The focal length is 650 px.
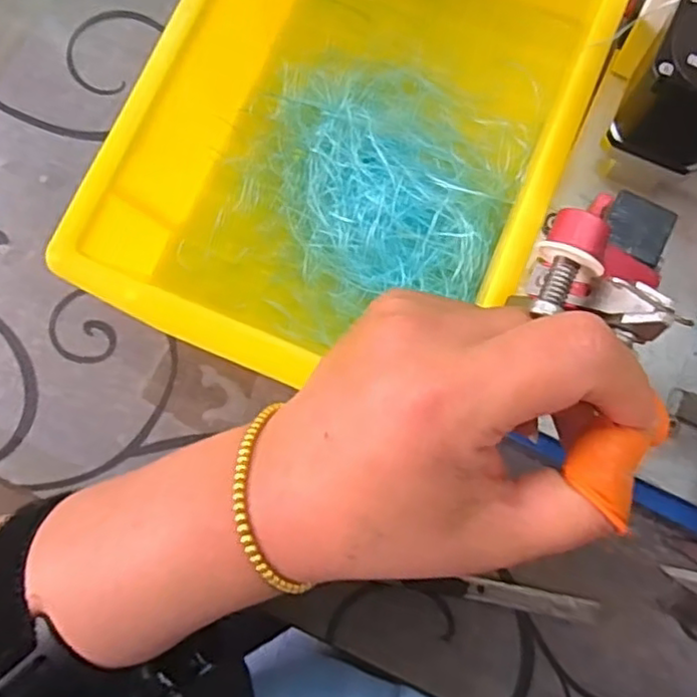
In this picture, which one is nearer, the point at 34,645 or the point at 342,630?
the point at 34,645

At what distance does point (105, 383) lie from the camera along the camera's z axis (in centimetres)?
33.5

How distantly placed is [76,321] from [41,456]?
0.217 ft

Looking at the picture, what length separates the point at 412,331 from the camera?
0.582 feet

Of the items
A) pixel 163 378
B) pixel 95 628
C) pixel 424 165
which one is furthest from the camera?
pixel 163 378

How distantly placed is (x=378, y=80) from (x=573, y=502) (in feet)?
0.780

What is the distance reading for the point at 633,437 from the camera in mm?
176

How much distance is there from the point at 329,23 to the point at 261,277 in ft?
0.478

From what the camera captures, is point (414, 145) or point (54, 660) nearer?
point (54, 660)

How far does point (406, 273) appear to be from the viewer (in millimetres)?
300

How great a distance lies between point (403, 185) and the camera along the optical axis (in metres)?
0.294

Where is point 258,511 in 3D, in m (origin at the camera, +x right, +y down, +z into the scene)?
(-0.026, 0.048, 0.207)

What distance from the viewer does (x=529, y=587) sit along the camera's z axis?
307 mm

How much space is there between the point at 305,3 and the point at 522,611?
32.9 cm

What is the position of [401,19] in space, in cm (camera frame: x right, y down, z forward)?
(2.9, -18.2, 34.1)

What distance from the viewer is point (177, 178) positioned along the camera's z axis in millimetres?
311

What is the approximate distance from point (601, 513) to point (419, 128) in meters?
0.211

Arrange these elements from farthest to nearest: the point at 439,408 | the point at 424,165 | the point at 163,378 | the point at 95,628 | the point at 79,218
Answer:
1. the point at 163,378
2. the point at 424,165
3. the point at 79,218
4. the point at 95,628
5. the point at 439,408

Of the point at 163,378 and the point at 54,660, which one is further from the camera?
the point at 163,378

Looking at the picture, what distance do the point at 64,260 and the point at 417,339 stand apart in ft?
0.523

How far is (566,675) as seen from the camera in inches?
11.82

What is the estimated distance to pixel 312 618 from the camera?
0.317m

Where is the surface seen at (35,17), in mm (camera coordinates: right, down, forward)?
(-172, -184, 358)
